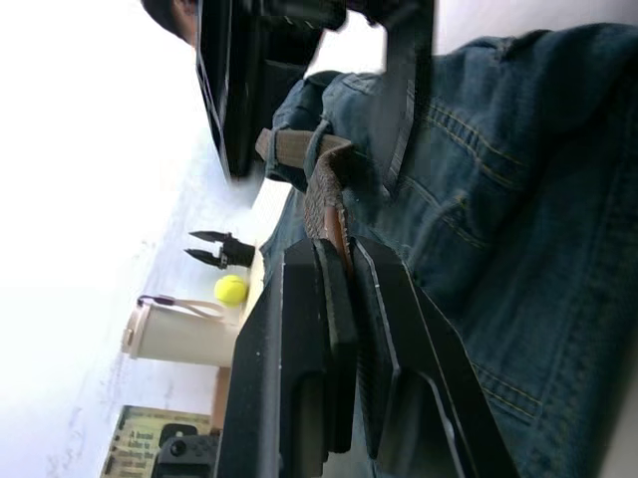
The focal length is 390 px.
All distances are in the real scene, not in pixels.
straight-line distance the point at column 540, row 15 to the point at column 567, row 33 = 51 millimetres
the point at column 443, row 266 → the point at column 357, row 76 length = 159 millimetres
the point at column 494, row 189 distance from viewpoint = 156 millimetres
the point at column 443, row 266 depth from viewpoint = 174 millimetres
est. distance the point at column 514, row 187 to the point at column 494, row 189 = 7 millimetres
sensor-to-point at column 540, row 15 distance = 179 millimetres
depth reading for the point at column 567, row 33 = 140 millimetres
